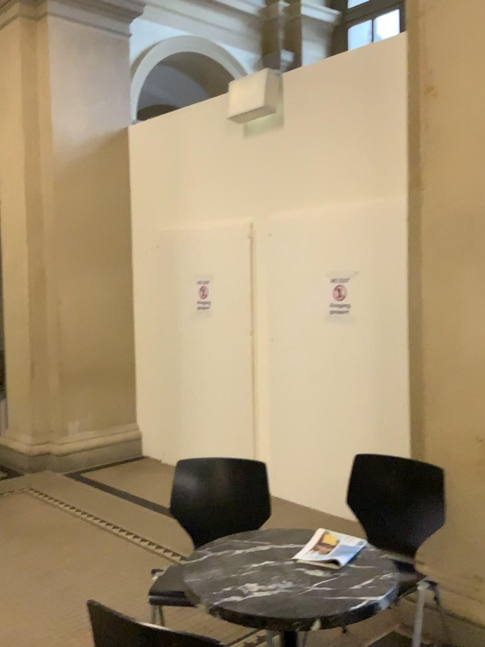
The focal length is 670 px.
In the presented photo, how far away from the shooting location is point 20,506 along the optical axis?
4.74 metres

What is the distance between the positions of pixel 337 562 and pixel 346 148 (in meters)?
3.08

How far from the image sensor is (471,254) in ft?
9.23

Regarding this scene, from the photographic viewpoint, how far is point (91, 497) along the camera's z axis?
194 inches

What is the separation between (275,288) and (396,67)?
170 cm

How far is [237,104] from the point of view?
16.3 ft

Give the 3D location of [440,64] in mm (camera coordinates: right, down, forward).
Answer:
(846, -1109, 2858)

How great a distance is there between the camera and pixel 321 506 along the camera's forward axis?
4.65m

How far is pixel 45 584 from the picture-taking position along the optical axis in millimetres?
3525

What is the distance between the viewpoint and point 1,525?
173 inches

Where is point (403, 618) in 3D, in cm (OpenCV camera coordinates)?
(73, 135, 309)

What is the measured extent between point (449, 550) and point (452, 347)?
890 millimetres

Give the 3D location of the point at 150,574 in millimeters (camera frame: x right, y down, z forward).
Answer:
(-475, 1301, 3455)

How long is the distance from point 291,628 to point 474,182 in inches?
75.1

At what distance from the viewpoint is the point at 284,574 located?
1.96 meters

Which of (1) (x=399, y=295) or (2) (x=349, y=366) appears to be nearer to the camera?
(1) (x=399, y=295)

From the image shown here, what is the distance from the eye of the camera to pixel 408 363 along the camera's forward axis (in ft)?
10.1

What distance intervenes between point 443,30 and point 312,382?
99.2 inches

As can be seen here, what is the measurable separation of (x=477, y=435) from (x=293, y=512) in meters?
2.05
